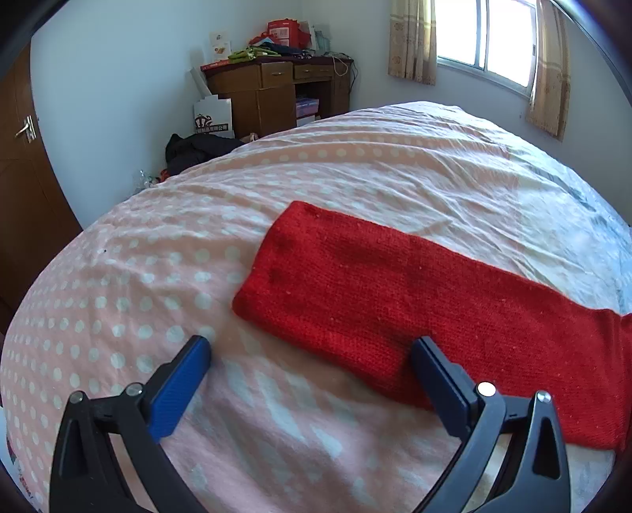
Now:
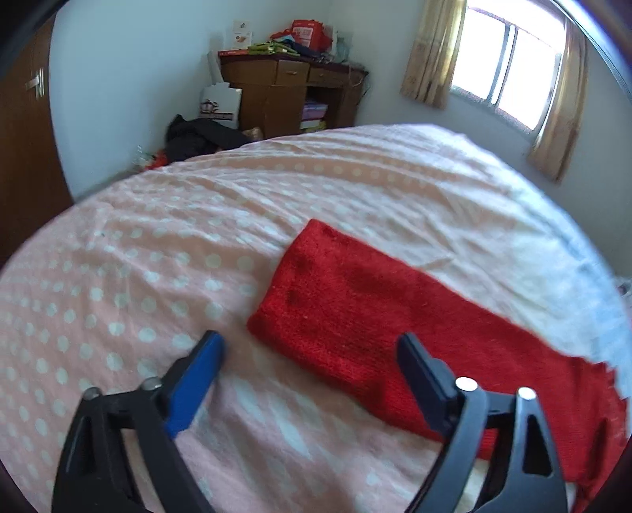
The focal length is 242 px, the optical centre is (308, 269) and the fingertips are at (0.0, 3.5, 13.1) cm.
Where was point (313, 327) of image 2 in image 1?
[297, 303]
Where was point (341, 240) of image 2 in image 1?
[325, 216]
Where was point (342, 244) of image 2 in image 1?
[326, 220]
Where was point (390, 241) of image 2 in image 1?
[380, 212]
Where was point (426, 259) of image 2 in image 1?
[421, 224]
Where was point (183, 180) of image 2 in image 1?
[175, 190]
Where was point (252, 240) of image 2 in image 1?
[237, 230]
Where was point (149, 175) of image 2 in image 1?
[146, 192]
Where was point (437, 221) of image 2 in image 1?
[431, 187]
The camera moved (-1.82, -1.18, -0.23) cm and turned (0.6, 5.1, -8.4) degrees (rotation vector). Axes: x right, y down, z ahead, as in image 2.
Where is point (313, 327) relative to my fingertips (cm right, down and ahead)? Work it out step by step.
In image 1: (297, 303)
Lens distortion: small
Without the rotation = (297, 303) rotated by (-0.6, -5.1, 8.4) degrees = (270, 302)
Disparity in x = 270 - 313 = -43 px
Pixels from centre = 270 - 308 = -38 px
Depth = (focal length * move right - pixels from centre * move ahead) / disparity = (242 * (-1.82) - (-38) * (-0.23)) / (-43) = (-440.44 - 8.74) / (-43) = -449.18 / (-43) = 10.4 cm
Right of the camera = (x - centre x) * depth / focal length = (313 - 308) * 10.4 / 242 = 0.2 cm
Down from the camera = (y - centre y) * depth / focal length = (327 - 269) * 10.4 / 242 = 2.5 cm
Offset = (right, down, depth) - fingertips = (0.2, 2.5, 10.4) - (0.0, 3.5, 13.1) = (0.2, -1.0, -2.7) cm
Between the fingers? maybe
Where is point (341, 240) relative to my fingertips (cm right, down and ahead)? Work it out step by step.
In image 1: (325, 216)
Lens distortion: small
Without the rotation = (325, 216) rotated by (-0.6, -5.1, 8.4) degrees = (311, 220)
Disparity in x = 311 - 341 = -30 px
Pixels from centre = 311 - 308 = 3 px
Depth = (focal length * move right - pixels from centre * move ahead) / disparity = (242 * (-1.82) - 3 * (-0.23)) / (-30) = (-440.44 - (-0.69)) / (-30) = -439.75 / (-30) = 14.7 cm
Right of the camera = (x - centre x) * depth / focal length = (341 - 308) * 14.7 / 242 = 2.0 cm
Down from the camera = (y - centre y) * depth / focal length = (240 - 269) * 14.7 / 242 = -1.8 cm
Offset = (right, down, depth) - fingertips = (2.0, -1.8, 14.7) - (0.0, 3.5, 13.1) = (2.0, -5.3, 1.6) cm
Between the fingers? no
